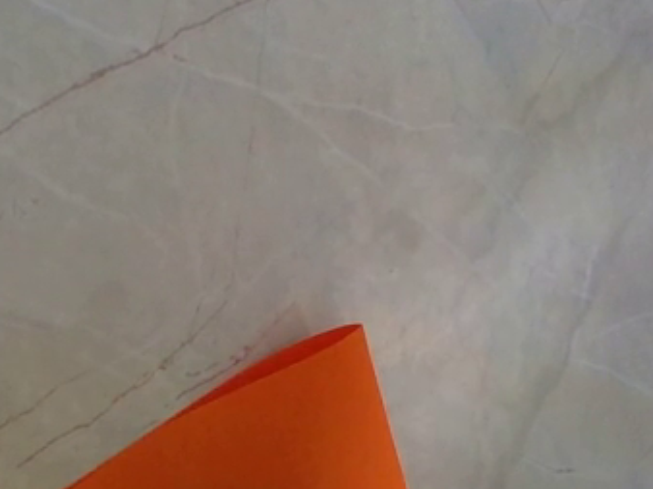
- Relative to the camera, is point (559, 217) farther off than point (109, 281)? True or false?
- true
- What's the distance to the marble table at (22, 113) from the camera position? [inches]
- about 3 inches
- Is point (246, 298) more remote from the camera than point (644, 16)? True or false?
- false
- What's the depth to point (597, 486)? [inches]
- about 6 inches
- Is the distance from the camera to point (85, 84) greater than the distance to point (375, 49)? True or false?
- false
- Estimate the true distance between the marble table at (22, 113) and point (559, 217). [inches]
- about 3 inches
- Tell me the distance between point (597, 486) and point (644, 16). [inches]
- about 3 inches
